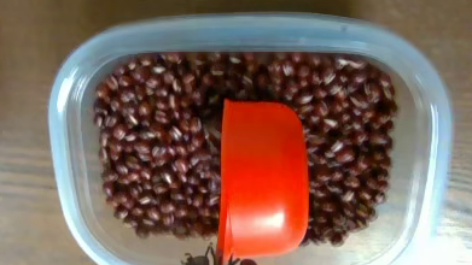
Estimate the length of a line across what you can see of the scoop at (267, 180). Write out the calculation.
Physical size ≈ 2.7 cm
Endpoints: (222, 179), (306, 182)
Apparent size = √((306 − 222)² + (182 − 179)²) = 84 px
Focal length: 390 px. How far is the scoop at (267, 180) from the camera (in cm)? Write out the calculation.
Depth = focal length × physical size / apparent size = 390 × 2.7 / 84 = 12.5 cm
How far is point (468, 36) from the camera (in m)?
0.201
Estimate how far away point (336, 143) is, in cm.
17.6
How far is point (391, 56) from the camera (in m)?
0.140
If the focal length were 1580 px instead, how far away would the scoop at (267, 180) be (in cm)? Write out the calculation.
Depth = focal length × physical size / apparent size = 1580 × 2.7 / 84 = 50.8 cm
